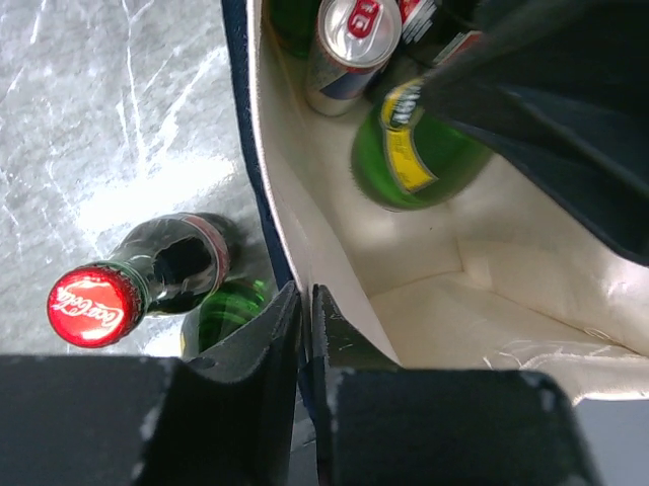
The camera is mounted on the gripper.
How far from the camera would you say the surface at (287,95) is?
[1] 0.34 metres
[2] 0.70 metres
1
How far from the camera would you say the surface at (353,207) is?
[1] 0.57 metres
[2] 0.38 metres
2
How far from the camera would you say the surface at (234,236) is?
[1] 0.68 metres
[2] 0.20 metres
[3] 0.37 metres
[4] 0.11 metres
3
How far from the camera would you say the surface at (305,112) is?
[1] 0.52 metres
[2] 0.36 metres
2
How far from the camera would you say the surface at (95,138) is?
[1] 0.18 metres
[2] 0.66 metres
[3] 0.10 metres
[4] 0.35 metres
4
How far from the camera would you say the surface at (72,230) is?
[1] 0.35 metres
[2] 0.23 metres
1
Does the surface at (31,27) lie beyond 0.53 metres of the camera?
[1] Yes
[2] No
2
